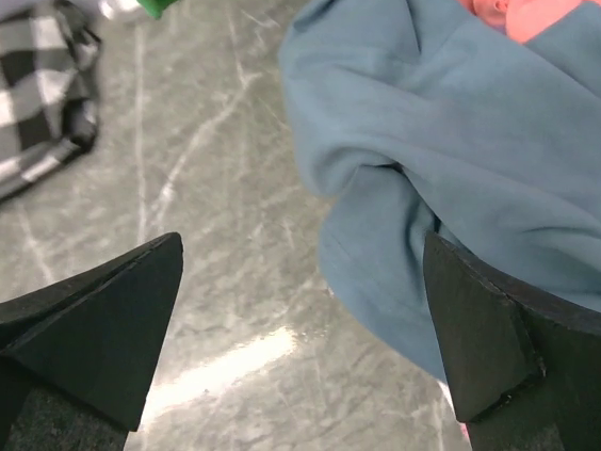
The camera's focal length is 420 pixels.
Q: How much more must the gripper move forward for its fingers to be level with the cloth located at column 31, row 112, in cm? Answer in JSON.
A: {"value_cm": 25.3}
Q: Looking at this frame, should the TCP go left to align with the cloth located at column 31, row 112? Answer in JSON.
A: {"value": true}
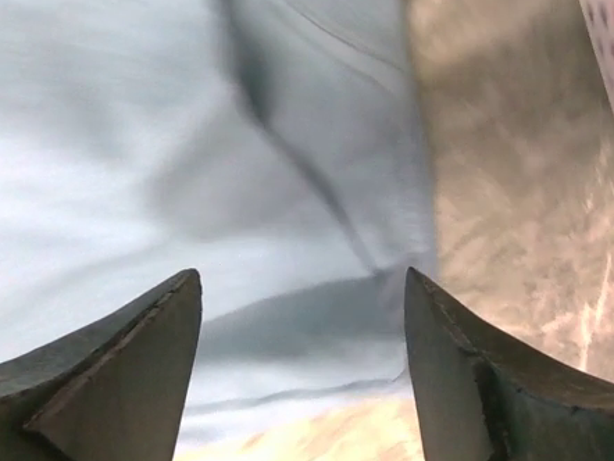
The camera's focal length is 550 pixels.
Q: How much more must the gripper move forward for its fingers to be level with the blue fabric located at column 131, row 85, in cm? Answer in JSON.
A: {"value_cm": 7.1}
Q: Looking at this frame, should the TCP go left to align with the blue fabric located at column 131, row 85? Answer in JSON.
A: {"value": true}
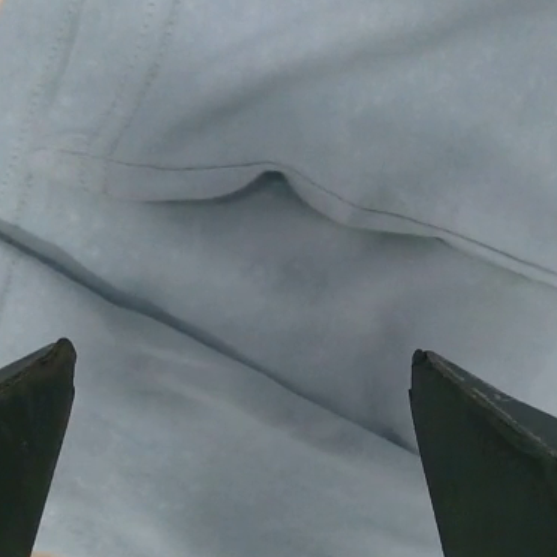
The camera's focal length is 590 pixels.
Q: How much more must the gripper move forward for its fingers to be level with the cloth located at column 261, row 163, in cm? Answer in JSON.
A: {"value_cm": 5.9}
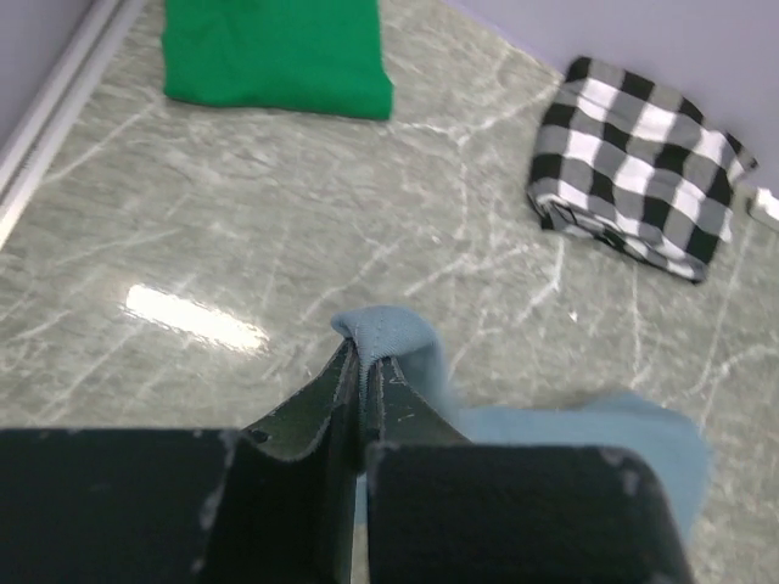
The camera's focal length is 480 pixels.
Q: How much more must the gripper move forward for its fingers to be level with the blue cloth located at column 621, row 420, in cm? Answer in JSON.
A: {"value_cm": 12.1}
